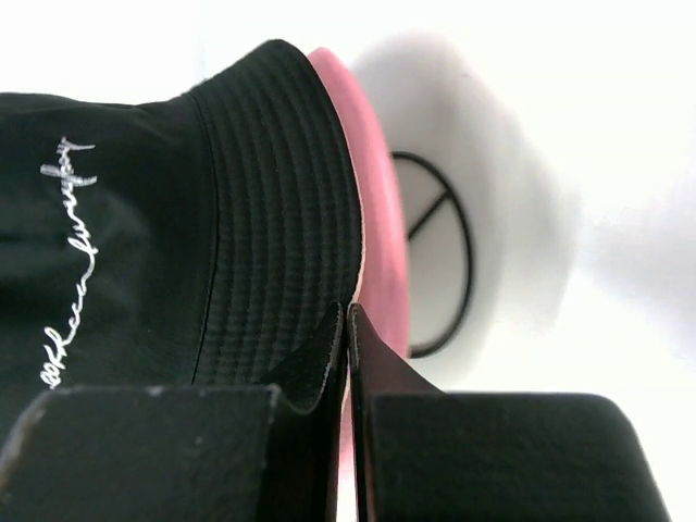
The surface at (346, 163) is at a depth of 6.5 inches.
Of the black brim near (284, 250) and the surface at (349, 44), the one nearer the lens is the black brim near (284, 250).
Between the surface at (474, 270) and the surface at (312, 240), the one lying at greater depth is the surface at (474, 270).
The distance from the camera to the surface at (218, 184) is 6.7 inches.
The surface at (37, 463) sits 1.3 inches from the camera.
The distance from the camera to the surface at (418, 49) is 10.6 inches.
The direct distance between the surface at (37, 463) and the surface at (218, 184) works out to 5.8 inches.
